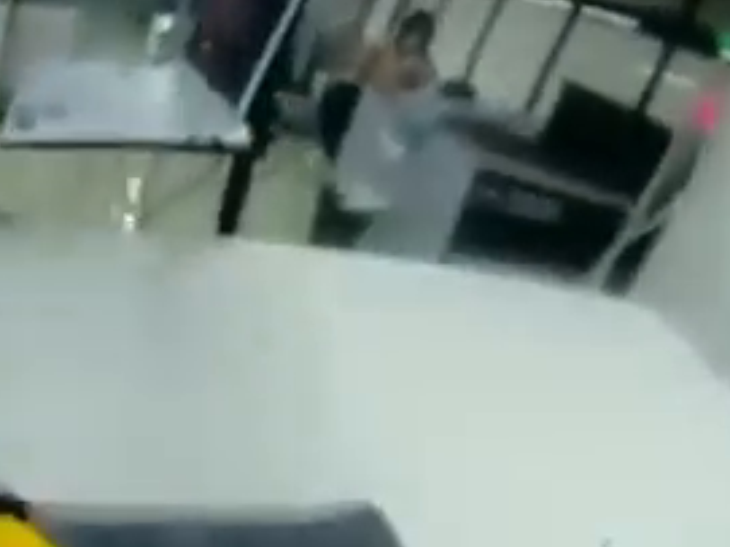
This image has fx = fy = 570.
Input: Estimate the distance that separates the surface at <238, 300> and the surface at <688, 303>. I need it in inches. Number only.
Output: 101.9
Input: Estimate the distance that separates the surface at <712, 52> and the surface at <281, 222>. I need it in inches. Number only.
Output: 114.3
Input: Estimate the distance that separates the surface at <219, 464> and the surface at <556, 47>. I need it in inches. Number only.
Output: 181.0
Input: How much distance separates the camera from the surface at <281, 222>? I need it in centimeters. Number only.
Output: 283.2
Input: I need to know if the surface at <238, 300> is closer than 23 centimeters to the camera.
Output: No
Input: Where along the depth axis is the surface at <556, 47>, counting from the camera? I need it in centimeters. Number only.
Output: 418.6
